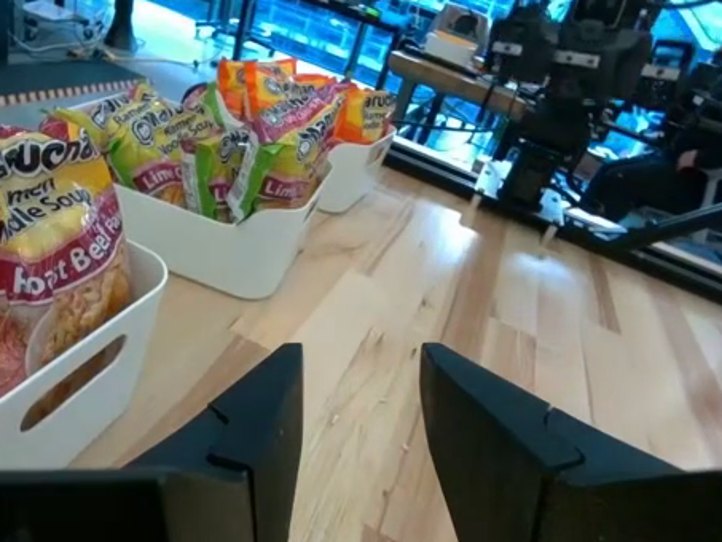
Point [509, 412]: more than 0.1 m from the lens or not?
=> no
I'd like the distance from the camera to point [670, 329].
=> 59.2 cm
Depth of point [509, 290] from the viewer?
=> 54.6 cm
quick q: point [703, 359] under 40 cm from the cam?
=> no
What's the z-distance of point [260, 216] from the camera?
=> 34.2 cm
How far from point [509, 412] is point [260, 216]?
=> 28.7 cm
